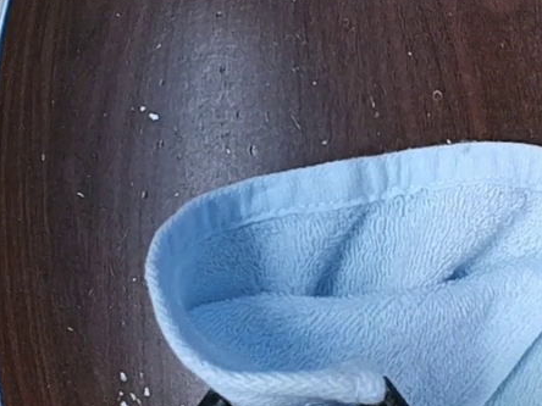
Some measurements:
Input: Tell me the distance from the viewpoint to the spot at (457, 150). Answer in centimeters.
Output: 12.2cm.
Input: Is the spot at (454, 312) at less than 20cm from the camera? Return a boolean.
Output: True
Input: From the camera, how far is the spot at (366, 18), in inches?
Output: 5.5in.
